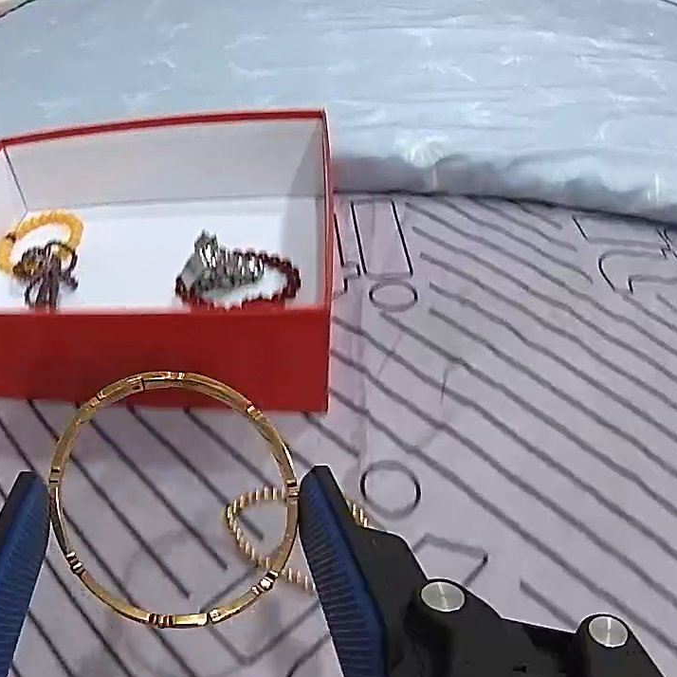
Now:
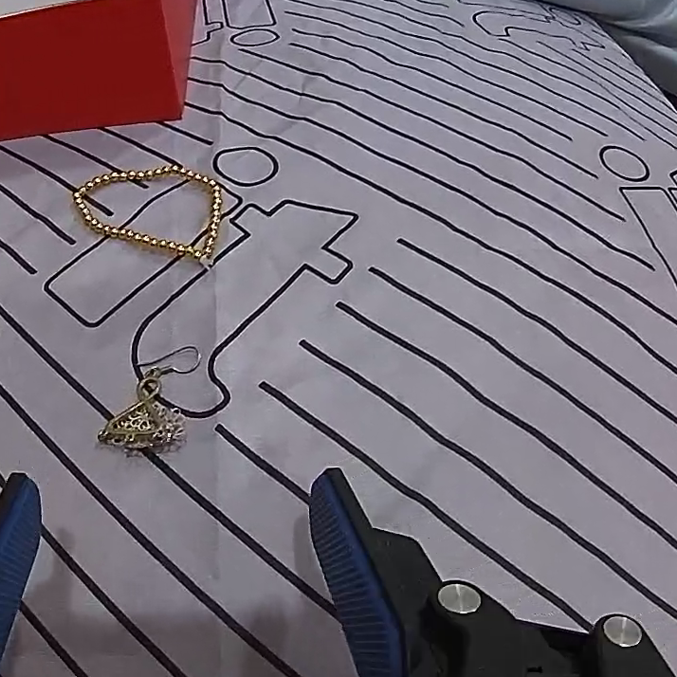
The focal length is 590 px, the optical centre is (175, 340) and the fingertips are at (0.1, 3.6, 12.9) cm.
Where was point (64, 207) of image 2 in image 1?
[214, 521]
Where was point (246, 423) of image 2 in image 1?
out of view
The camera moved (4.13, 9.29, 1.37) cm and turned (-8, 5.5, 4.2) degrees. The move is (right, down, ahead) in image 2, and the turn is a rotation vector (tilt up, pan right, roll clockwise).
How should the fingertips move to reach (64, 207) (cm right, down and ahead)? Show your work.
Same point in image 1: (214, 521)
Lens distortion: small
With the camera's turn undone = (214, 521) rotated by (8, -5.5, -4.2) degrees = (167, 433)
Shift in y = 433 - 207 = 226 px
Pixels from centre = 433 - 340 = 93 px
Depth = (focal length * move down - pixels from centre * move ahead) / shift = (590 * 9.29 - 93 * 1.37) / 226 = (5481.1 - 127.41) / 226 = 5353.69 / 226 = 23.7 cm
Right of the camera ~ -4.6 cm
Down from the camera ~ -5.5 cm
From the fingertips = (right, down, depth) - fingertips = (-4.6, -5.5, 23.7) - (0.1, 3.6, 12.9) = (-4.7, -9.1, 10.8) cm
Would closing now pinch that exact spot? no
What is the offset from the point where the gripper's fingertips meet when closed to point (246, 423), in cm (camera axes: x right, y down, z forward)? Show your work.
Same point in image 1: out of view, so can't triangulate
Depth ~ 16.5 cm
Right of the camera = (x - centre x) * depth / focal length = (246 - 175) * 16.5 / 590 = 2.0 cm
Down from the camera = (y - centre y) * depth / focal length = (423 - 340) * 16.5 / 590 = 2.3 cm
From the fingertips = (right, down, depth) - fingertips = (2.0, 2.3, 16.5) - (0.1, 3.6, 12.9) = (1.9, -1.3, 3.6) cm
Would closing now pinch that exact spot? no
